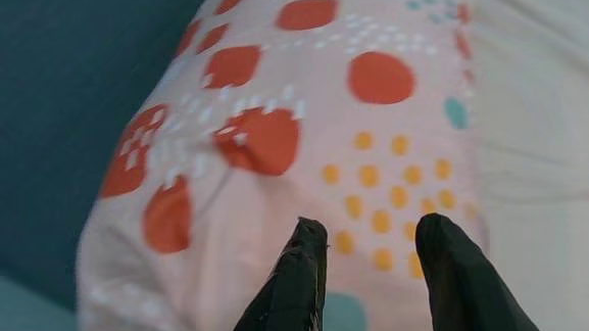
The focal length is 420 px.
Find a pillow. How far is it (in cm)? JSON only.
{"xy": [311, 96], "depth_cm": 31.3}
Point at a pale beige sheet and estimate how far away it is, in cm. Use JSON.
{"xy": [566, 14], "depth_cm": 57.1}
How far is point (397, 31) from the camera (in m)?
0.36
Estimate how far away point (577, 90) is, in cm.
48.9
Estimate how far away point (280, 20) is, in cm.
38.3
